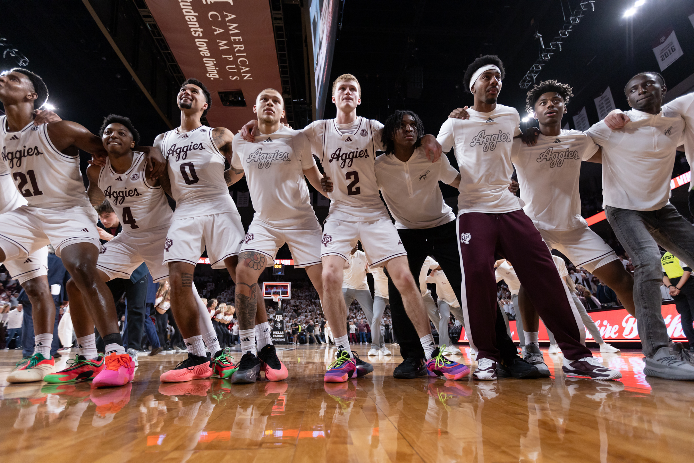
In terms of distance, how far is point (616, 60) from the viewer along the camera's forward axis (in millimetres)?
11688

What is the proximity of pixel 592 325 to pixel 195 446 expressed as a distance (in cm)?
592

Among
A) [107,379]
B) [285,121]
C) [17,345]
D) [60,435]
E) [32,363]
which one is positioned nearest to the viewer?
[60,435]

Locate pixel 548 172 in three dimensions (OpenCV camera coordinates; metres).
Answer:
(1.55, -0.45, 2.95)

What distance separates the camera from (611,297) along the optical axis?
9.90 metres

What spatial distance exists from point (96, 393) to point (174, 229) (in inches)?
47.0

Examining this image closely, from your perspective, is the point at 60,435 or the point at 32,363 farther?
the point at 32,363

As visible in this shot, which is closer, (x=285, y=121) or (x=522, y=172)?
(x=522, y=172)

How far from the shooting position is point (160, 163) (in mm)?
3010

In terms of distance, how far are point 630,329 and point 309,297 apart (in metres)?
22.4

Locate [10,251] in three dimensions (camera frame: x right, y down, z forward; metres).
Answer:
(-2.53, 0.15, 2.87)

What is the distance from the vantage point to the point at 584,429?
1.10m

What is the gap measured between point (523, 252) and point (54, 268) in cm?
641

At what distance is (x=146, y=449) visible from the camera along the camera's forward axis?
3.19 feet

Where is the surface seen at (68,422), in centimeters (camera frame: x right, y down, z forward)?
(-97, 67, 133)

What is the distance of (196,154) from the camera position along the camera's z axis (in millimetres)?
3115

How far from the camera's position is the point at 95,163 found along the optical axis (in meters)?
3.11

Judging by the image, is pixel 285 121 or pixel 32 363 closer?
pixel 32 363

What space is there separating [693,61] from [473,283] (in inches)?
498

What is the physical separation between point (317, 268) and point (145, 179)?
155 centimetres

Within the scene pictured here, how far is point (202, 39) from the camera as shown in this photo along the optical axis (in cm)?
573

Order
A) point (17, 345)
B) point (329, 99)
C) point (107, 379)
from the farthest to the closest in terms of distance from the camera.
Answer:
point (329, 99) → point (17, 345) → point (107, 379)

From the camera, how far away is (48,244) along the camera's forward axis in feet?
10.3
